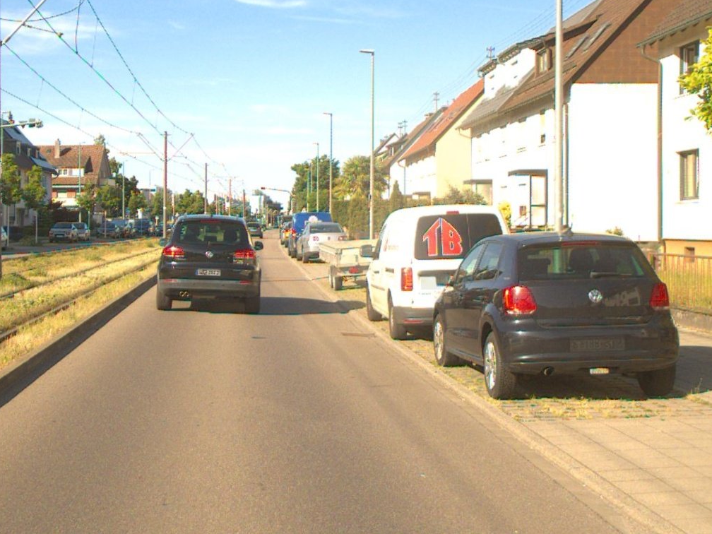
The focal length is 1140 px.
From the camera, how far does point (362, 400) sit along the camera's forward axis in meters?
10.6

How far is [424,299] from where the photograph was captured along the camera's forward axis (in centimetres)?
1548

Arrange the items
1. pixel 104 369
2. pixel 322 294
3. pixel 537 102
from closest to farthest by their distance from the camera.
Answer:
pixel 104 369
pixel 322 294
pixel 537 102

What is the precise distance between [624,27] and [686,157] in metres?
11.7

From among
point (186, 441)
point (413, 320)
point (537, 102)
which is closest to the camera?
point (186, 441)

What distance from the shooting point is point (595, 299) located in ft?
33.4

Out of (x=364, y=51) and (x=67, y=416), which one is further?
(x=364, y=51)

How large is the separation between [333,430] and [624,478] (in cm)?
248

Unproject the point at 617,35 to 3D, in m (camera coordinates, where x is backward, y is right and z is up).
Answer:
(-41.80, 9.36, 7.94)

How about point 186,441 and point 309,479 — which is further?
point 186,441

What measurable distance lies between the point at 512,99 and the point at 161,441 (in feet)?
144

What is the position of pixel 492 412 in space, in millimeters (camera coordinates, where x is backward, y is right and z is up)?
(-10027, 1164, -1187)

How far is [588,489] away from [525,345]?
10.1 feet

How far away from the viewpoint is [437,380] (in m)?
12.2

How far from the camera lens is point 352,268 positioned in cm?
2579

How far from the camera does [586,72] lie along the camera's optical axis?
41769 mm

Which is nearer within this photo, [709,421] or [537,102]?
[709,421]

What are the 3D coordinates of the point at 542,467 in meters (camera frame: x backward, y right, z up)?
(-7.76, 1.22, -1.26)

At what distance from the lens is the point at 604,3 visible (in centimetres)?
5071

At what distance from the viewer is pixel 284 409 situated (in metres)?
9.93

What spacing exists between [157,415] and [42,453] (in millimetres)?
1664

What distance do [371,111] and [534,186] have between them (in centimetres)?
908

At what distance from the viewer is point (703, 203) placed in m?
30.3
